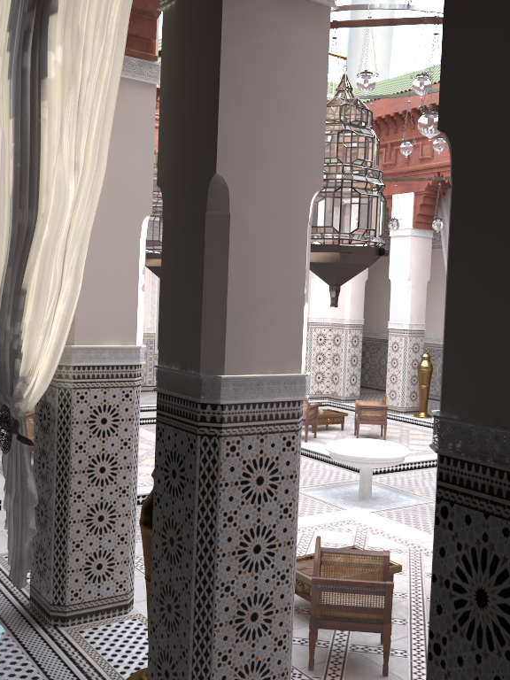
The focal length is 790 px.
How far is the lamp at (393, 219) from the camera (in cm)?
541.5
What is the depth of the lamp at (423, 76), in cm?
322.8
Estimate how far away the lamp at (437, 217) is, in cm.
526.7
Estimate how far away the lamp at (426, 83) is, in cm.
236.9
